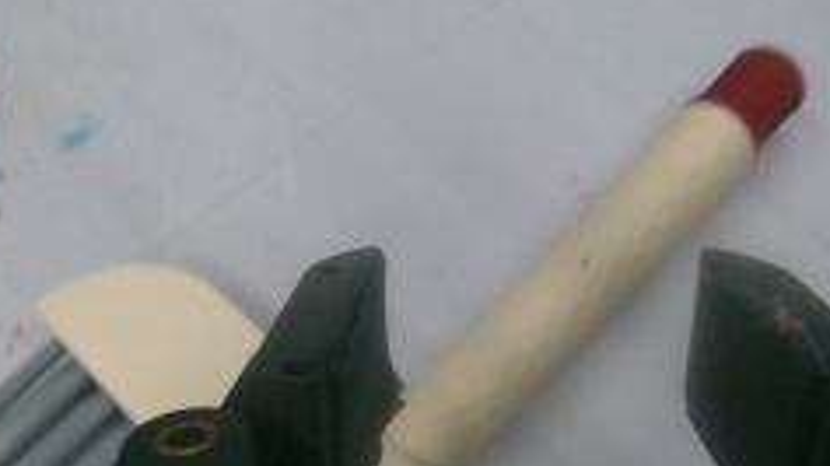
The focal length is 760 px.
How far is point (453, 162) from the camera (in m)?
0.210
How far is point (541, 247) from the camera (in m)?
0.198
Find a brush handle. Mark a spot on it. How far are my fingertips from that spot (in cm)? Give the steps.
Where the fingertips would meet: at (538, 331), depth ≈ 11.2 cm
Brush handle: at (597, 278), depth ≈ 17.1 cm
Forward = object depth − fingertip depth = 17.1 − 11.2 = 5.9 cm
Right of the fingertips ≈ 1.8 cm
Down from the fingertips ≈ -0.8 cm
Total distance = √(forward² + right² + down²) = √(5.9² + 1.8² + (-0.8)²) = 6.2 cm
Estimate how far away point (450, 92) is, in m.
0.221
